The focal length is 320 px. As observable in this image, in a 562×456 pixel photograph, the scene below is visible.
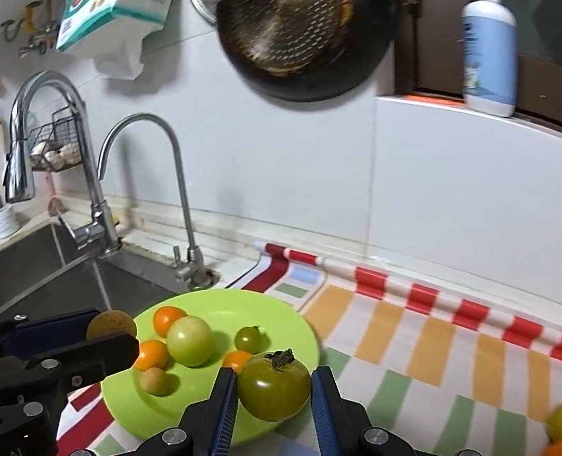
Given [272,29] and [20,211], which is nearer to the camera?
[272,29]

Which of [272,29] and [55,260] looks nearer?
[272,29]

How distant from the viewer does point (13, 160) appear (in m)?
0.311

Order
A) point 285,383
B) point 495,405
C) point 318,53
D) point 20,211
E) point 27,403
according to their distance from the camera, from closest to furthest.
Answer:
point 27,403
point 285,383
point 495,405
point 318,53
point 20,211

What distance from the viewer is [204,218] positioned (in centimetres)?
54.3

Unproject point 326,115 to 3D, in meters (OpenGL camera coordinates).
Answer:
(0.054, 0.137, -0.368)

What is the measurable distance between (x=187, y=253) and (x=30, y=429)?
394 mm

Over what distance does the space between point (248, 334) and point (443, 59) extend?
0.396 metres

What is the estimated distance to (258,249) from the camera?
46.8cm

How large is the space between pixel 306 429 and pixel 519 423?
0.211m

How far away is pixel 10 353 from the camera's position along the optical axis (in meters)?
0.100

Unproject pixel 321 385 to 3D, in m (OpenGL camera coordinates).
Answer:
(0.014, -0.053, -0.099)

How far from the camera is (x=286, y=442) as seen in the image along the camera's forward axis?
21.4 cm

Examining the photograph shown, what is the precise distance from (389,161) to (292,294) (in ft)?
0.678

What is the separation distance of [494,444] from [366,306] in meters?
0.228

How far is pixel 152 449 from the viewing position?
0.062 metres

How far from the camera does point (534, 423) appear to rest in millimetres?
193

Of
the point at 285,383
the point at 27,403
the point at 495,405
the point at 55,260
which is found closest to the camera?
the point at 27,403

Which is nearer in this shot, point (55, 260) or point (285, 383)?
point (285, 383)

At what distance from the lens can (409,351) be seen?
30.3 cm

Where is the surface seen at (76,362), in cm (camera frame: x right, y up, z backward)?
(-8.3, -5.0, -10.1)

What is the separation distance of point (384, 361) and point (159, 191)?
500mm

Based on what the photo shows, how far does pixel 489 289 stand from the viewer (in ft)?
1.050
